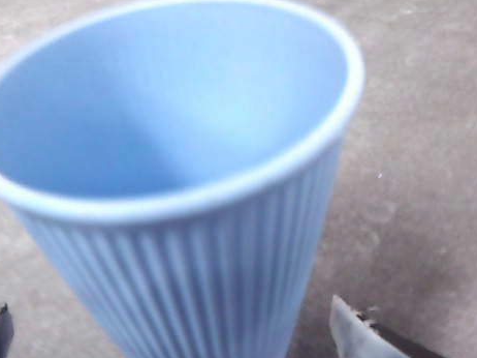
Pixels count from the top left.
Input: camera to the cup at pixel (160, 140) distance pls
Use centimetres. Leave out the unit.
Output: 14.0
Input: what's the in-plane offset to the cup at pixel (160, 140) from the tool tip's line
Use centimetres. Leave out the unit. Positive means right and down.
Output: -0.5, -4.6
